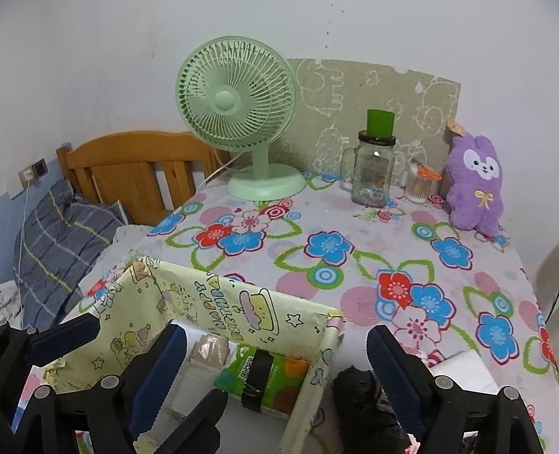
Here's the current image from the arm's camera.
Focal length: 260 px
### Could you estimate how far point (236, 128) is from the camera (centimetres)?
About 41.8 cm.

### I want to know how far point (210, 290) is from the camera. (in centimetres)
About 21.1 cm.

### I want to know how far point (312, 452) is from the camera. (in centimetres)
About 15.9 cm.

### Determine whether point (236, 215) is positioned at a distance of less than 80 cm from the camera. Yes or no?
Yes.

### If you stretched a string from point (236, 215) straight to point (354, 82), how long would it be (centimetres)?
About 38.9 cm.

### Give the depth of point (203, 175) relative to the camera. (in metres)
About 0.767 m.

